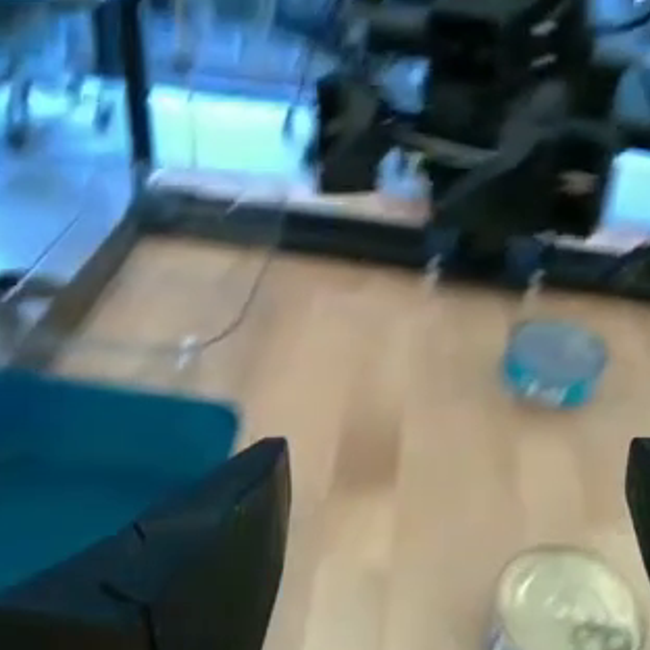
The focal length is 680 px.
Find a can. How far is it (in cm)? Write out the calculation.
Location: (565, 638)
Opposite edges: (491, 616), (643, 645)
Apparent size = sqrt((643 - 491)^2 + (645 - 616)^2) = 155 px
Actual size ≈ 8.5 cm
Distance = focal length * actual size / apparent size = 680 * 8.5 / 155 = 37.3 cm
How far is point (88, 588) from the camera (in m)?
0.060
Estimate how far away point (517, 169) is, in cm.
39.2
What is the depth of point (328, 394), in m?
0.569
